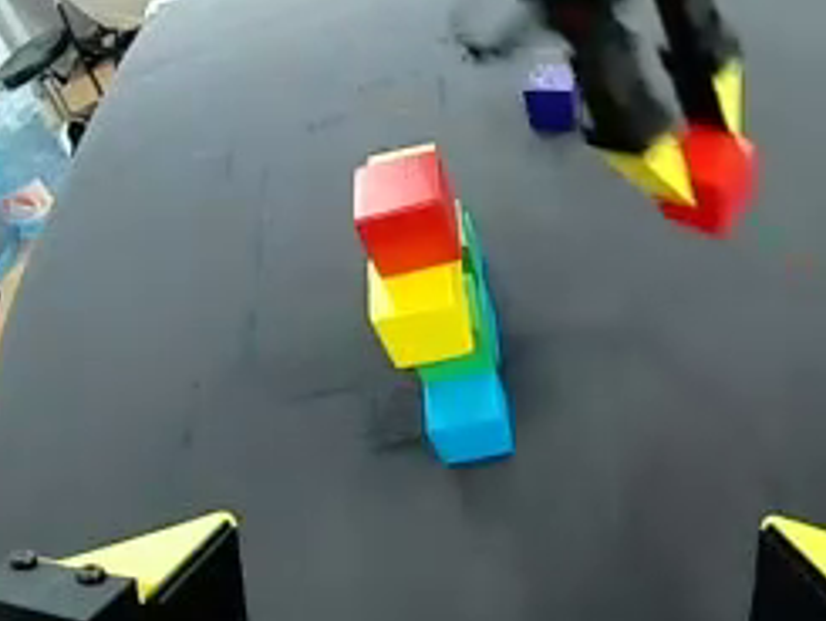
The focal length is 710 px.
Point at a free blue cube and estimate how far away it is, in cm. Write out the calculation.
Position in the image: (466, 406)
Edges: (425, 426), (508, 412)
Apparent size = √((508 - 425)² + (426 - 412)²) = 84 px
True size ≈ 3.4 cm
Distance from the camera = focal length × true size / apparent size = 710 × 3.4 / 84 = 28.7 cm
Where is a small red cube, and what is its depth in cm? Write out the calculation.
Position in the image: (719, 160)
Edges: (694, 229), (728, 137)
Apparent size = √((728 - 694)² + (229 - 137)²) = 98 px
True size ≈ 3.9 cm
Distance from the camera = focal length × true size / apparent size = 710 × 3.9 / 98 = 28.3 cm
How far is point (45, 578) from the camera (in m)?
0.08
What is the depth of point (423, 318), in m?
0.25
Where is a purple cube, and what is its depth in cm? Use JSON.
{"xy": [554, 102], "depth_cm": 42.2}
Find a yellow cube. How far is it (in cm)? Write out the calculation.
Position in the image: (419, 312)
Edges: (369, 316), (470, 312)
Apparent size = √((470 - 369)² + (316 - 312)²) = 101 px
True size ≈ 3.5 cm
Distance from the camera = focal length × true size / apparent size = 710 × 3.5 / 101 = 24.6 cm
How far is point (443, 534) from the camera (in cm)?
27.7
